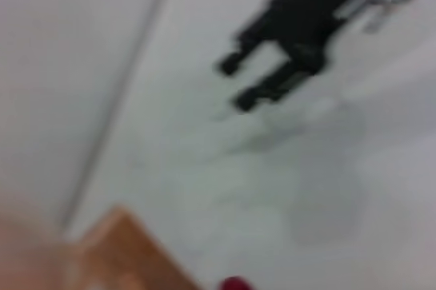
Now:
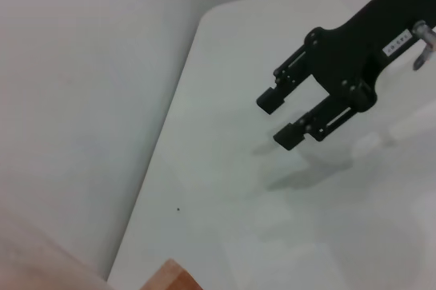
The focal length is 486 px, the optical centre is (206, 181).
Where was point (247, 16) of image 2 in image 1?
out of view
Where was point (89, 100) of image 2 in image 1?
[47, 56]
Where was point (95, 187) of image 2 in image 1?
[55, 142]
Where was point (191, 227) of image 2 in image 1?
[148, 180]
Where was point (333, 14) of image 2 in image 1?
out of view
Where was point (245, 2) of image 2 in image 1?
out of view
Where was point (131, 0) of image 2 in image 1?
out of view
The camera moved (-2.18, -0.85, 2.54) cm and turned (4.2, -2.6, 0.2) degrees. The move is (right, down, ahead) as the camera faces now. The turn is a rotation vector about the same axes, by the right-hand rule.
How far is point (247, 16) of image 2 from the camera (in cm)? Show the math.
Match in image 1: out of view, so can't triangulate
Depth ≈ 65.5 cm
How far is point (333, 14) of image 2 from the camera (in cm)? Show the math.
Match in image 1: out of view, so can't triangulate
Depth ≈ 58.4 cm
